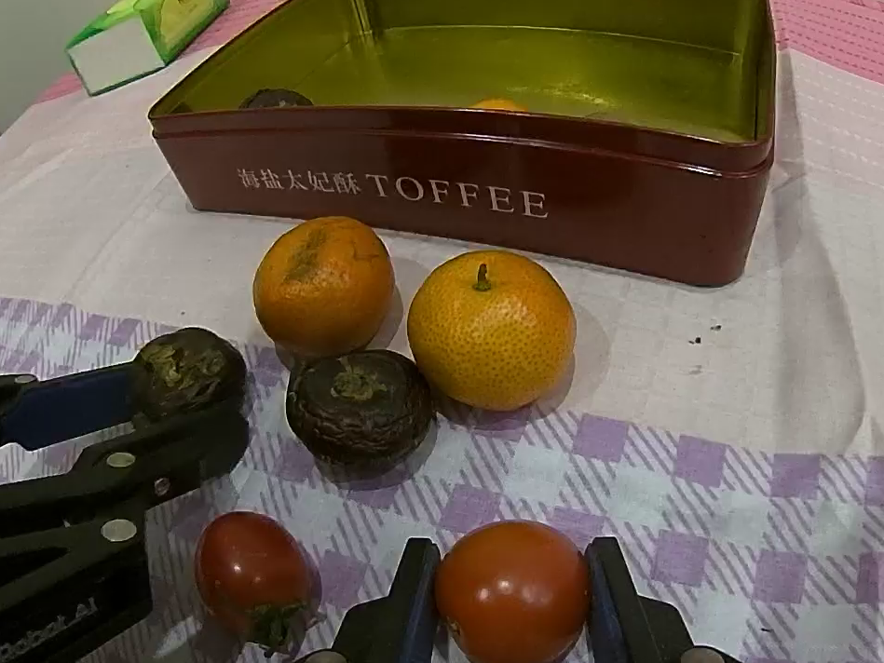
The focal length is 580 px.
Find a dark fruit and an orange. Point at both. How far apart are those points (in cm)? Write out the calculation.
Dark fruit: at (360, 409), depth ≈ 13.2 cm
Orange: at (490, 329), depth ≈ 13.0 cm
Gap across the image ≈ 3.5 cm
Depth gap = 13.2 − 13.0 = 0.2 cm
Straight-line distance = √(gap across the image² + depth gap²) = √(3.5² + 0.2²) = 3.5 cm
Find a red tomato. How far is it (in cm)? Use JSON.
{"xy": [510, 585], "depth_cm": 10.4}
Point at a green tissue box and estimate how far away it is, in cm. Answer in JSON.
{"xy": [132, 39], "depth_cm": 31.5}
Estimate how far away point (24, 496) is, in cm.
8.0
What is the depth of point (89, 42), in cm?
30.5
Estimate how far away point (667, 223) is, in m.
0.15
